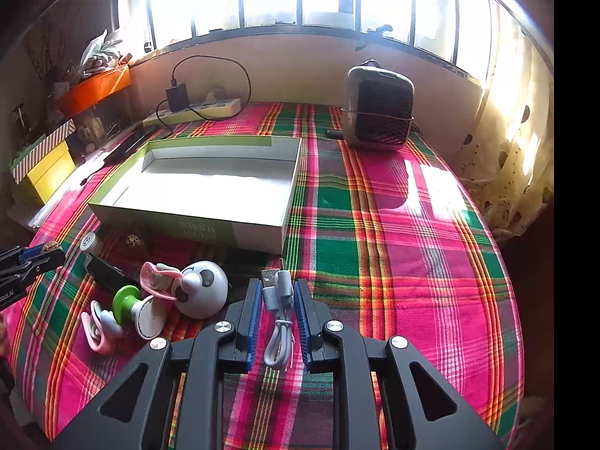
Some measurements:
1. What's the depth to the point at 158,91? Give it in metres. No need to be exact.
About 0.47 m from the camera.
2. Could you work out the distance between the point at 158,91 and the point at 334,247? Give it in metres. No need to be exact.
It's about 0.67 m.
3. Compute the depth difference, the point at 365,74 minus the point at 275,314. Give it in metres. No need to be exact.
Looks like 0.10 m.
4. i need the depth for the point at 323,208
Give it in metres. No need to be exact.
0.21 m.
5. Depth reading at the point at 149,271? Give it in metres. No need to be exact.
Its depth is about 0.14 m.
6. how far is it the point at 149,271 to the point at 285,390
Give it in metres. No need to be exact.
Looks like 0.13 m.
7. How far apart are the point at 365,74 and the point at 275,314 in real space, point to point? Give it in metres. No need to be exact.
Estimated: 0.31 m.
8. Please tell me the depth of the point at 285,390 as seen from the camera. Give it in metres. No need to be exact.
The point at 285,390 sits about 0.11 m away.
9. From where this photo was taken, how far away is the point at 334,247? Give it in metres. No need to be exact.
Around 0.18 m.
